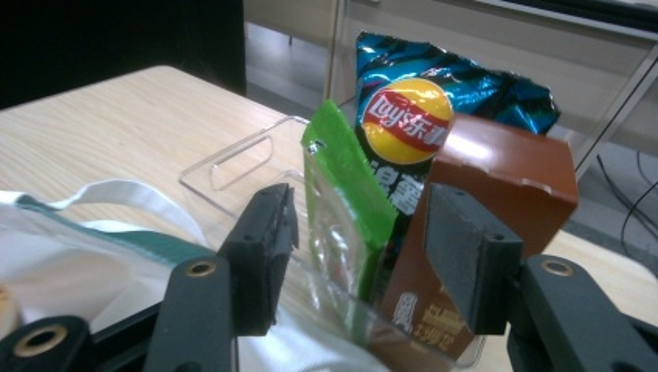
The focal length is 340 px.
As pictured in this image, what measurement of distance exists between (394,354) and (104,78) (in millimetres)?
1444

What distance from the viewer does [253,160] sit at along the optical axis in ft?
1.442

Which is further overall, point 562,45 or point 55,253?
point 562,45

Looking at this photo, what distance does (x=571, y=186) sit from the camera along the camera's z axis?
0.397 ft

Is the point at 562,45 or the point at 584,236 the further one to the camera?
the point at 584,236

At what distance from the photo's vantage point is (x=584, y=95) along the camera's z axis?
1.208 metres

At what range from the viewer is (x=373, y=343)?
226mm

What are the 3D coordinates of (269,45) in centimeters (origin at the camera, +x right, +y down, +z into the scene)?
(-44.1, -105.0, 250.6)

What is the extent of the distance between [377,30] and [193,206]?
4.625 feet

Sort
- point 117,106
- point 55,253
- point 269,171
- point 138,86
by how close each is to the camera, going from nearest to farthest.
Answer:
1. point 55,253
2. point 269,171
3. point 117,106
4. point 138,86

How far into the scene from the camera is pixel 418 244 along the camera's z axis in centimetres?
16.0

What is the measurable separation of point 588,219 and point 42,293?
174.5 cm

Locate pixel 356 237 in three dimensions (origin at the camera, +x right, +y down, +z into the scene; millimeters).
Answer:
(15, 28, 185)

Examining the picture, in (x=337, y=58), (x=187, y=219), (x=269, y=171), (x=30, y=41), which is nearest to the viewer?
(x=187, y=219)

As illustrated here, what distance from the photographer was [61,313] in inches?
9.05

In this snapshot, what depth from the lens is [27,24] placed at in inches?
38.88

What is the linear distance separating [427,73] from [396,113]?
0.105 feet

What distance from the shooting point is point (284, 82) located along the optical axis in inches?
80.65

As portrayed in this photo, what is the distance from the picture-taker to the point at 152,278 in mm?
263

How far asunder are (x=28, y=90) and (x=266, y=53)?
156.9cm

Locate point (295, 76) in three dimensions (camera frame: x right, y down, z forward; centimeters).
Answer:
(-20.9, -69.9, 214.2)

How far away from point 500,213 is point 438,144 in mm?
91

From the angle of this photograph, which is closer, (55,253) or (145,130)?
(55,253)
